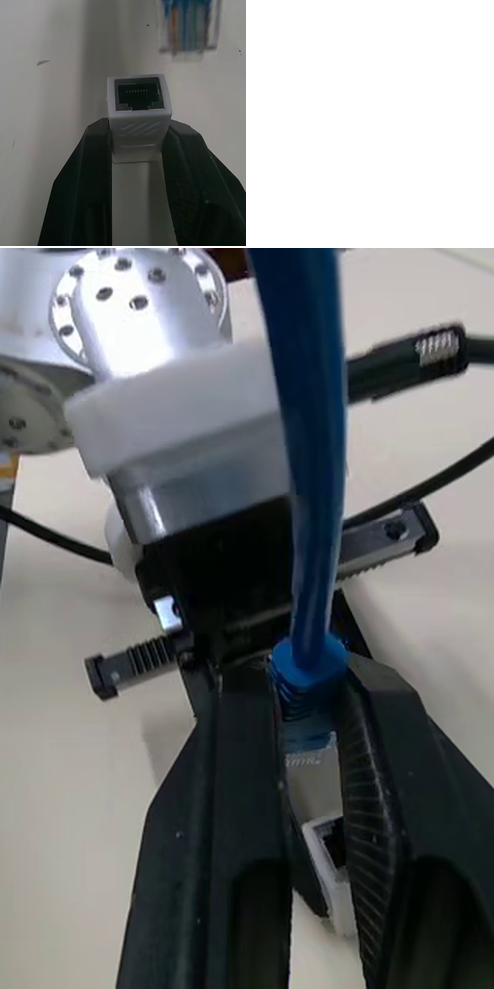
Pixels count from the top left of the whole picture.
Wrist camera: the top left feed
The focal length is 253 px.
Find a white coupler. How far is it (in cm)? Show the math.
Position in the image: (139, 114)
Edges: (109, 121), (171, 116)
Span in the image = √((171 - 109)² + (121 - 116)²) = 62 px
True span ≈ 2.0 cm
Distance = focal length × true span / span in the image = 253 × 2.0 / 62 = 8.2 cm
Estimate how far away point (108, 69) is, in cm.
13.1
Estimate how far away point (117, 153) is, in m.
0.096
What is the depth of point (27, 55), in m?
0.137
